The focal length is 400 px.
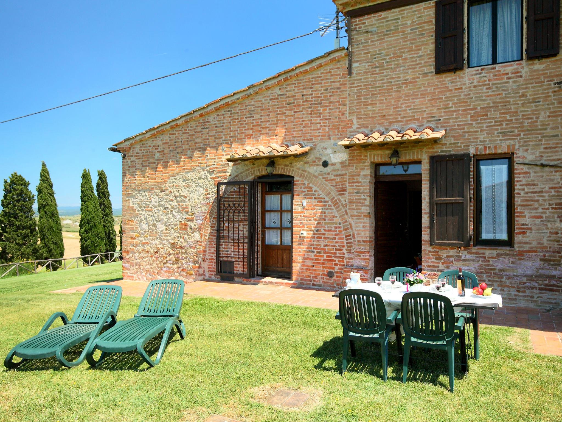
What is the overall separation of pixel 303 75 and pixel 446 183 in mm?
3971

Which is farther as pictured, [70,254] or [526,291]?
[70,254]

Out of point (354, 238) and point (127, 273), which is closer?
point (354, 238)

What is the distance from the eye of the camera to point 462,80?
24.3 feet

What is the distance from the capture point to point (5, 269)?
17.6 meters

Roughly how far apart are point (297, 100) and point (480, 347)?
6.33 meters

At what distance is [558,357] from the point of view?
15.0 ft

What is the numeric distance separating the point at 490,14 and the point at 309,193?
478 cm

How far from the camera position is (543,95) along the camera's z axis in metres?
6.83

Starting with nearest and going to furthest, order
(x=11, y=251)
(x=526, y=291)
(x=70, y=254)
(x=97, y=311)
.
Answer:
(x=97, y=311) < (x=526, y=291) < (x=11, y=251) < (x=70, y=254)

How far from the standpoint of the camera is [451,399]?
3.60 meters

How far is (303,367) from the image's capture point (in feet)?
14.4

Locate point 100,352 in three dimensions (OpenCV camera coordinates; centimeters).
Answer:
(-234, 184, 521)

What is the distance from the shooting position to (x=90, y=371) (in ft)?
14.5

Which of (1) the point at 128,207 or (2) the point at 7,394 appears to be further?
(1) the point at 128,207

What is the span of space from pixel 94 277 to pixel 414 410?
1313cm

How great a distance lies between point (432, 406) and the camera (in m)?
3.49

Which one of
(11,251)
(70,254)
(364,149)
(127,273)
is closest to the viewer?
(364,149)

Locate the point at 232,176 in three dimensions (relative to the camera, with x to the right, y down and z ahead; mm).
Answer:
(-1219, -850, 9992)

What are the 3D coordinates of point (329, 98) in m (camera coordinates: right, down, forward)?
(1.06, -2.45, 8.78)

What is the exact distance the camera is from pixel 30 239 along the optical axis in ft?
70.3

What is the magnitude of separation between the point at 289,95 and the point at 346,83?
1.40 m

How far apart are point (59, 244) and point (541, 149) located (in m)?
23.4
